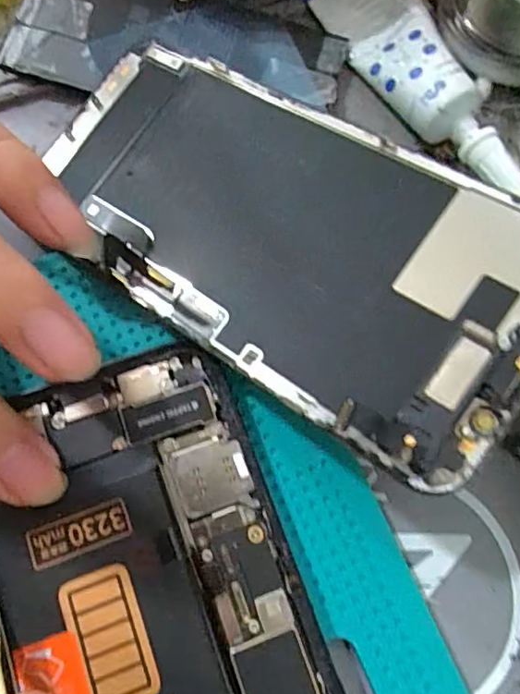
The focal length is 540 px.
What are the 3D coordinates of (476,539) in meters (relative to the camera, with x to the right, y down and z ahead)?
(0.057, 0.051, 0.140)

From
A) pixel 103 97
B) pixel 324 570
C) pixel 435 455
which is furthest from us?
pixel 103 97

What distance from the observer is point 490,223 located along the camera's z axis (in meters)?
0.126

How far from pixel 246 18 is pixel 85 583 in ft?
0.568

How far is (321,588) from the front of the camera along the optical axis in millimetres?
131

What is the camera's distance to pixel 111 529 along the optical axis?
12.6cm

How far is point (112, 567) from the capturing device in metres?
0.124

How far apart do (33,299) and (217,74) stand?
0.088m

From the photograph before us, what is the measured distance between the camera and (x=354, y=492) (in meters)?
0.137

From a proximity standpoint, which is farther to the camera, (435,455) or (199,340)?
(199,340)

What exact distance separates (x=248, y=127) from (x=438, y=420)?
94 millimetres

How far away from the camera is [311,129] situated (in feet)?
0.480

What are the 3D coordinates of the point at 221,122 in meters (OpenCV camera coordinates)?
(-0.011, -0.062, 0.154)

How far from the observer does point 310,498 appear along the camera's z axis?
137 mm

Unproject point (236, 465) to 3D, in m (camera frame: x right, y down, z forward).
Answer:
(-0.006, 0.029, 0.132)

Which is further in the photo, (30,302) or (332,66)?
(332,66)

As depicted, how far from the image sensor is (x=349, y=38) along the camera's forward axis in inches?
7.06

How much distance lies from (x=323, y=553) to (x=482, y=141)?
12.1 cm

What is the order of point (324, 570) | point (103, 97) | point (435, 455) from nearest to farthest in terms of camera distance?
point (435, 455)
point (324, 570)
point (103, 97)

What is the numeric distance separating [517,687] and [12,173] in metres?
0.172

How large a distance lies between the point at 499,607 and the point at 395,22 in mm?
174

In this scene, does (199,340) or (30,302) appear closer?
(30,302)

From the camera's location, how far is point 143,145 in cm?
15.6
